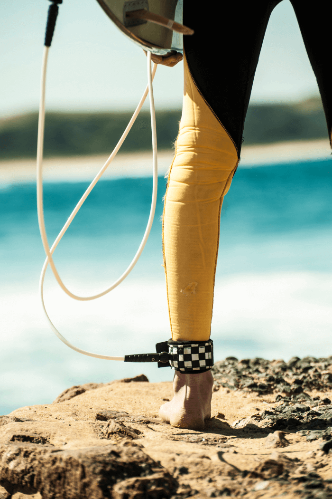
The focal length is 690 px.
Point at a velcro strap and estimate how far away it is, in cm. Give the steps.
Location: (190, 356)
Opposite edges: (169, 355), (212, 357)
Apparent span = √((212 − 169)² + (357 − 355)²) = 43 px
Physical span ≈ 8.2 cm
Depth = focal length × physical span / apparent span = 690 × 8.2 / 43 = 131.6 cm
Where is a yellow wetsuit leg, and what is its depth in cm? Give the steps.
Location: (194, 213)
Opposite edges: (184, 58), (187, 339)
Apparent span = √((187 − 184)² + (339 − 58)²) = 281 px
Physical span ≈ 53.5 cm
Depth = focal length × physical span / apparent span = 690 × 53.5 / 281 = 131.4 cm
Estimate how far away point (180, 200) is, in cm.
131.0
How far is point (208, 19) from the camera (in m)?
1.28
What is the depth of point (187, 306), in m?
1.31
